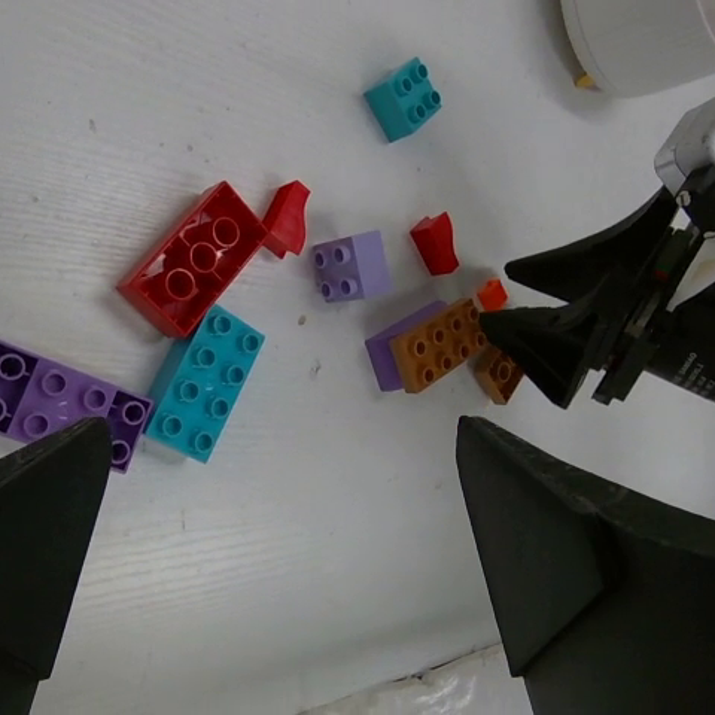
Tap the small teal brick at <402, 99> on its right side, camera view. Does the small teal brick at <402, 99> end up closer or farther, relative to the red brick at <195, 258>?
closer
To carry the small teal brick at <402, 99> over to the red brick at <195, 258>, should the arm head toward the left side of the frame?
yes
